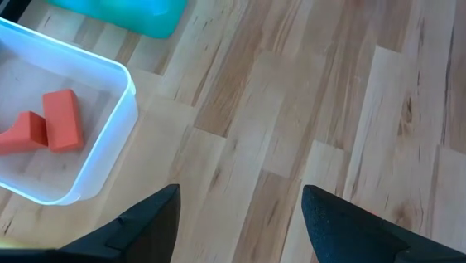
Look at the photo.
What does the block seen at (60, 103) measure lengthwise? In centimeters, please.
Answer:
6.0 cm
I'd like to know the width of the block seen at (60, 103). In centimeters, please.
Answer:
3.1 cm
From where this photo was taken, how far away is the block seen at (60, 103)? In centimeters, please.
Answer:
26.3 cm
